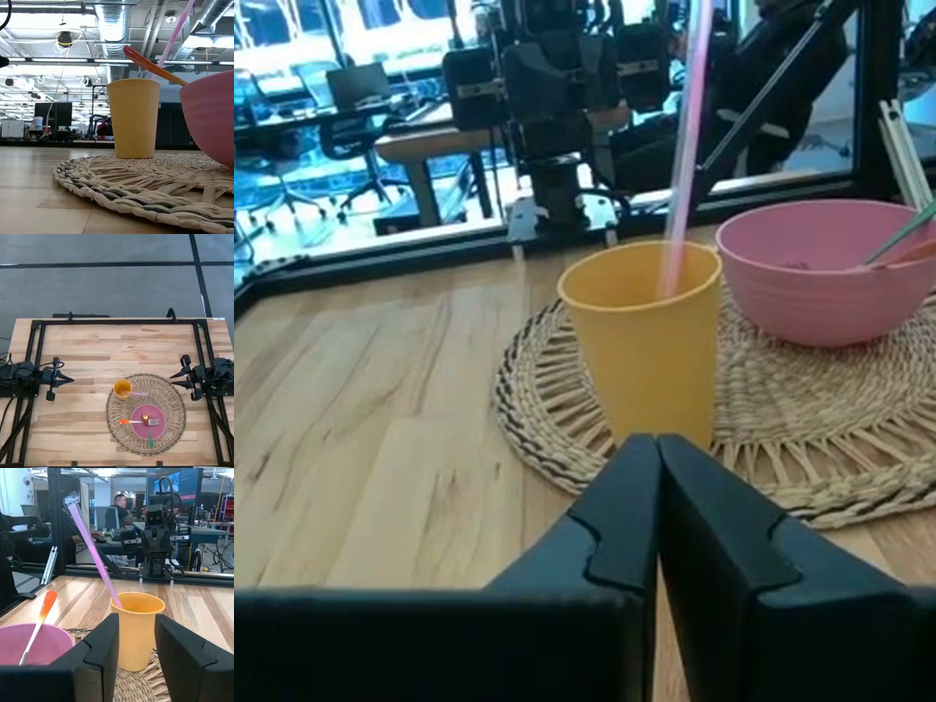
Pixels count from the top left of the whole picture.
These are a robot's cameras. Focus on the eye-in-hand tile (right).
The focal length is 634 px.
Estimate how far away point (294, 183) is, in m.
4.503
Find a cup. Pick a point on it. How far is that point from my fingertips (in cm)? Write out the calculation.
Where the fingertips would meet: at (659, 467), depth ≈ 11.0 cm
Cup: at (645, 342), depth ≈ 30.3 cm
Ahead = object depth - fingertip depth = 30.3 - 11.0 = 19.3 cm
Right of the fingertips ≈ 1.2 cm
Down from the fingertips ≈ -2.6 cm
Total distance = √(ahead² + right² + down²) = √(19.3² + 1.2² + (-2.6)²) = 19.5 cm
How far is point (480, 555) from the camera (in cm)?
32.7
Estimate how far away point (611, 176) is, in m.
0.722
